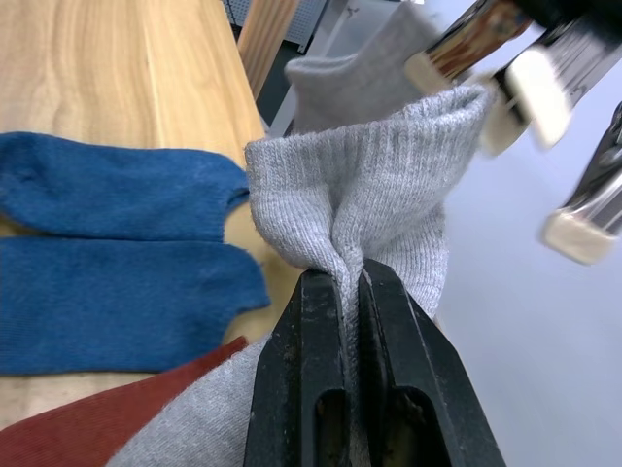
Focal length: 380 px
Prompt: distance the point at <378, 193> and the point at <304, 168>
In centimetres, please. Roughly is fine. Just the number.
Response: 2

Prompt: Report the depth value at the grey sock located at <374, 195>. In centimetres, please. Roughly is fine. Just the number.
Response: 9

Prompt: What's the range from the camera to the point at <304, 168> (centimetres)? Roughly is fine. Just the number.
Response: 10

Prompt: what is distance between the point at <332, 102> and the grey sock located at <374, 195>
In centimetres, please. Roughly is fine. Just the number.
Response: 11

